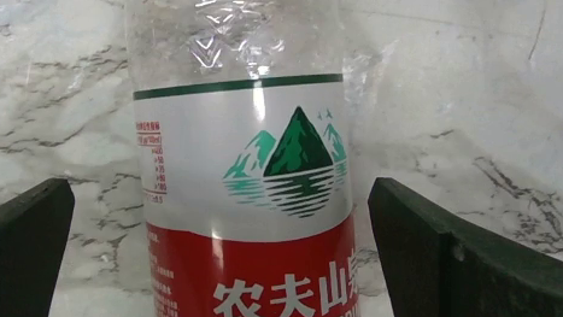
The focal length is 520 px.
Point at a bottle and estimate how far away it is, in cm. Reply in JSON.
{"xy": [232, 6], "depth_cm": 19.1}
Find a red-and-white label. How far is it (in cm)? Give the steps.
Position in the image: (246, 183)
Edges: (151, 256), (353, 240)
Apparent span = sqrt((353 - 151)^2 + (256 - 240)^2) = 203 px
Actual span: about 5.3 cm
Distance = focal length * actual span / apparent span = 520 * 5.3 / 203 = 13.6 cm
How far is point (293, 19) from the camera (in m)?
0.190
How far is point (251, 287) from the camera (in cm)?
12.7
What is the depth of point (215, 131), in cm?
12.7
